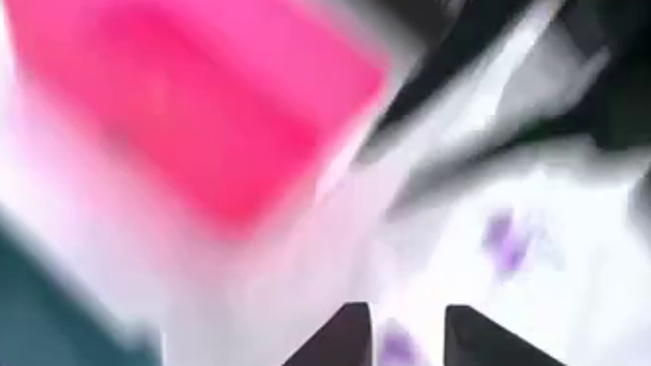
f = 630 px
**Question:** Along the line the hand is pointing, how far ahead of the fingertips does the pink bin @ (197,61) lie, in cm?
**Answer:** About 30.8 centimeters.

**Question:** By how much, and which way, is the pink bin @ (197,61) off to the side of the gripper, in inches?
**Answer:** Left 4.3 inches.

